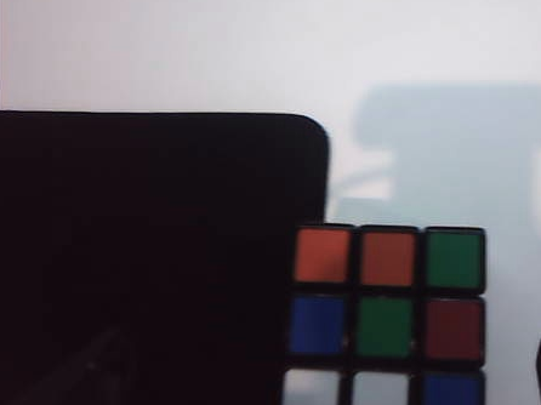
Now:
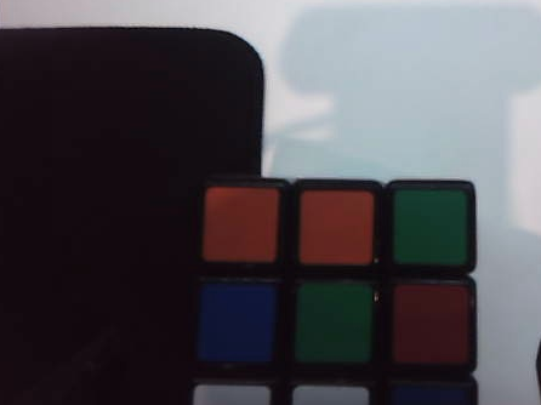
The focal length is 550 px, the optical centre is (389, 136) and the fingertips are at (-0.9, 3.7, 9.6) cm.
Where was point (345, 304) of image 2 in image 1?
[392, 314]
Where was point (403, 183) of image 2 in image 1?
[434, 229]
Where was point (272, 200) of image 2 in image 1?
[344, 239]
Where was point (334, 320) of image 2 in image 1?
[384, 326]
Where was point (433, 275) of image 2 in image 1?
[455, 295]
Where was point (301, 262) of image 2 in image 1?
[362, 283]
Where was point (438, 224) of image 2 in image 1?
[459, 258]
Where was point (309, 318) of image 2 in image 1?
[367, 323]
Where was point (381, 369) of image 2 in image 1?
[417, 362]
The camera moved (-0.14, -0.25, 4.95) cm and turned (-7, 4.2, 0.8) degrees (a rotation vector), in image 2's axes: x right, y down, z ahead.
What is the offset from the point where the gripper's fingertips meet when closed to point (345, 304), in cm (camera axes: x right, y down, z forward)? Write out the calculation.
Same point in image 1: (392, 314)
Lens distortion: small
Without the rotation = (392, 314) rotated by (7, -4.2, -0.8) degrees = (354, 243)
Shift in y = 243 - 304 = -61 px
Pixels from centre = 243 - 136 = 107 px
Depth = (focal length × move down - pixels from centre × move ahead) / shift = (550 × (-0.25) - 107 × 4.95) / (-61) = (-137.5 - 529.65) / (-61) = -667.15 / (-61) = 10.9 cm
Right of the camera = (x - centre x) × depth / focal length = (345 - 389) × 10.9 / 550 = -0.9 cm
Down from the camera = (y - centre y) × depth / focal length = (304 - 136) × 10.9 / 550 = 3.3 cm
Offset = (right, down, depth) - fingertips = (-0.9, 3.3, 10.9) - (-0.9, 3.7, 9.6) = (0.0, -0.4, 1.3) cm
If I closed now, would that point be between the fingertips? maybe
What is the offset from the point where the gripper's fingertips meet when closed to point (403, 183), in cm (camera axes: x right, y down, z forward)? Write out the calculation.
Same point in image 1: (434, 229)
Lens distortion: small
Without the rotation = (434, 229) rotated by (7, -4.2, -0.8) degrees = (394, 160)
Shift in y = 160 - 183 = -23 px
Pixels from centre = 160 - 136 = 24 px
Depth = (focal length × move down - pixels from centre × move ahead) / shift = (550 × (-0.25) - 24 × 4.95) / (-23) = (-137.5 - 118.8) / (-23) = -256.3 / (-23) = 11.1 cm
Right of the camera = (x - centre x) × depth / focal length = (403 - 389) × 11.1 / 550 = 0.3 cm
Down from the camera = (y - centre y) × depth / focal length = (183 - 136) × 11.1 / 550 = 0.9 cm
Offset = (right, down, depth) - fingertips = (0.3, 0.9, 11.1) - (-0.9, 3.7, 9.6) = (1.2, -2.8, 1.5) cm
If I closed now, would that point be between the fingertips? no
